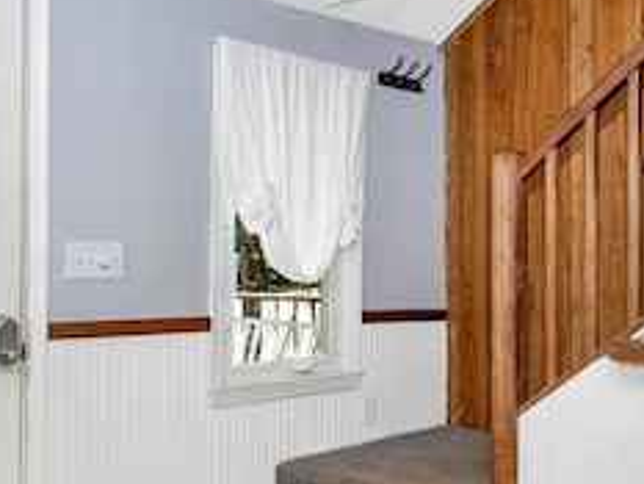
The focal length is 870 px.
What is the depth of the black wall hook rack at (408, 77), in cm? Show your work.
Edges: (376, 73), (426, 86)
Physical size: about 24.9 cm
Size in the image = sqrt((426 - 376)^2 + (86 - 73)^2) = 52 px
Depth = focal length * physical size / size in the image = 870 * 24.9 / 52 = 416.6 cm
